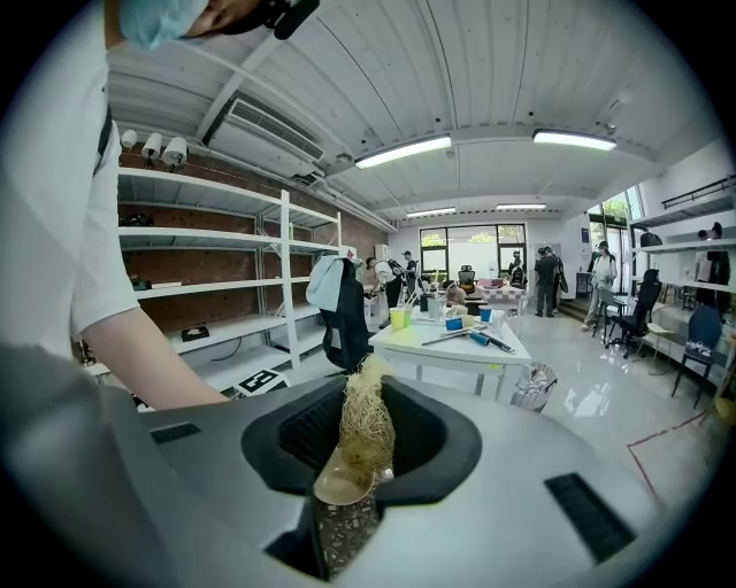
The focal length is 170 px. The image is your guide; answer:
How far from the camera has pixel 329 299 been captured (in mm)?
1134

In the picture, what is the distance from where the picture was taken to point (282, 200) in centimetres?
166.3

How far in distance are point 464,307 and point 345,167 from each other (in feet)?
8.774

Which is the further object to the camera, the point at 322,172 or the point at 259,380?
the point at 322,172

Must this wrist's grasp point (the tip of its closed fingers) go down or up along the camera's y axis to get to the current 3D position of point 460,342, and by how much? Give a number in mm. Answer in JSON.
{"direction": "down", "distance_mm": 154}

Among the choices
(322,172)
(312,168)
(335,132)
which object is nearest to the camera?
(335,132)

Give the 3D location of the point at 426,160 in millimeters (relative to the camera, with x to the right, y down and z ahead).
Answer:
(985, -2148, 2385)

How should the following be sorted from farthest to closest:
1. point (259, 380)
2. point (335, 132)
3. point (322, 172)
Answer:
point (322, 172)
point (335, 132)
point (259, 380)

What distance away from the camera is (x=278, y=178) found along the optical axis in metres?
2.122

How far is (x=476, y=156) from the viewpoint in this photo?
6.824 feet

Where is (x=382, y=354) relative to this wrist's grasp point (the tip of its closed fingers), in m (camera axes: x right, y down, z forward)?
(0.073, 0.213, 0.585)

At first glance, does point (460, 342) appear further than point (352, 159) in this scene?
No

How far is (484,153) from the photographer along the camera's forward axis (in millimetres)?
1956

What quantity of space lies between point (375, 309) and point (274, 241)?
2.916m

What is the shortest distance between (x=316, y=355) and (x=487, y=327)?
2.000 metres

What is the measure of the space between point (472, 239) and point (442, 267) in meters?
1.194

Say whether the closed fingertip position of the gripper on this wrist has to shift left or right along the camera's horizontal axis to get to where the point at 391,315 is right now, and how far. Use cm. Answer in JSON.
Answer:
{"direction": "right", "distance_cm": 12.2}

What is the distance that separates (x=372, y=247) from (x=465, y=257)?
273.7cm

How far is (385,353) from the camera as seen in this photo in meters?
0.684

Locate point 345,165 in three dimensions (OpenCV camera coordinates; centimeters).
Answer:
(-32.9, -197.8, 240.3)

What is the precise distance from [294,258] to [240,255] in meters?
0.852

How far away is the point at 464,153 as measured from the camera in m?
2.065

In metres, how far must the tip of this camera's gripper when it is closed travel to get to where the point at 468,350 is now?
0.592

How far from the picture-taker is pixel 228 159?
1439 millimetres

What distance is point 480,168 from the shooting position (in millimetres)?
2377

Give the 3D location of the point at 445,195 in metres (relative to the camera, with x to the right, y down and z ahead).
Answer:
(1.778, -2.121, 3.414)
